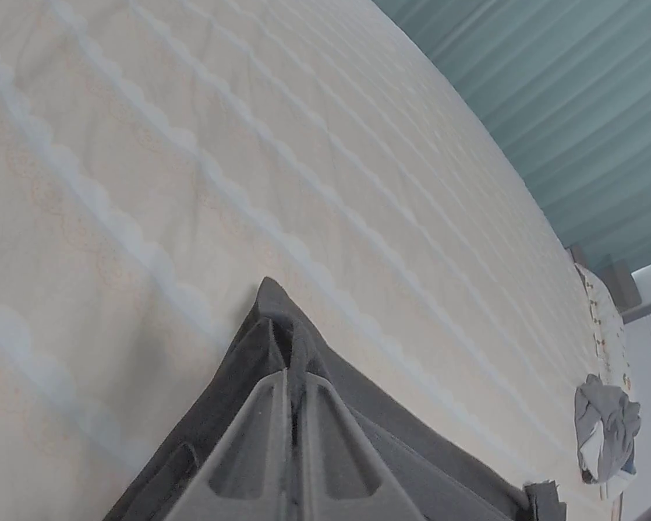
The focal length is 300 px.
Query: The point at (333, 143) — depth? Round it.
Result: 30 centimetres
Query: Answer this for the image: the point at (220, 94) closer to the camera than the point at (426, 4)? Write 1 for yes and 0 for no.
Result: 1
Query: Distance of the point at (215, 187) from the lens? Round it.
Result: 19 centimetres
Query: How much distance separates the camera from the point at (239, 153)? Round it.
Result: 21 centimetres
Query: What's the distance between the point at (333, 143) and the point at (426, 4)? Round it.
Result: 133 centimetres
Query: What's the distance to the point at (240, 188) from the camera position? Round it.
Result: 20 centimetres
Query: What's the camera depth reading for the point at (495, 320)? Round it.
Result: 39 centimetres
